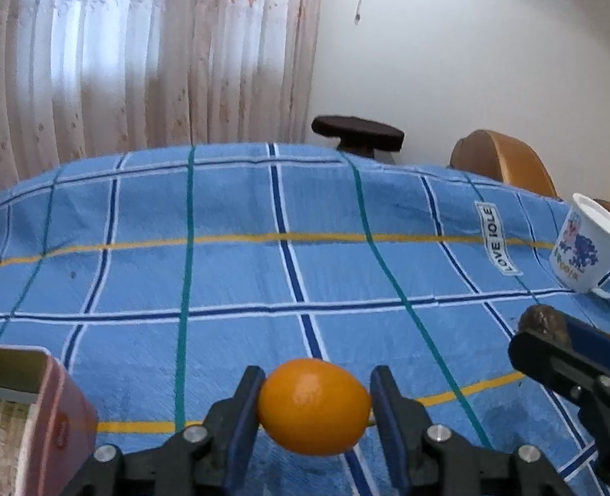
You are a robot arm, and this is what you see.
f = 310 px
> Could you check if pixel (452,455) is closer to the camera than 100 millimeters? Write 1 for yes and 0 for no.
1
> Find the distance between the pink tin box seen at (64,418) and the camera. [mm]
85
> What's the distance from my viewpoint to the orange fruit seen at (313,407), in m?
0.088
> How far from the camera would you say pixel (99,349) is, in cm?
15.4
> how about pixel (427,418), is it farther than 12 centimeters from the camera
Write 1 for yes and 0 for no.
0
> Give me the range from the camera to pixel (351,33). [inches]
77.4
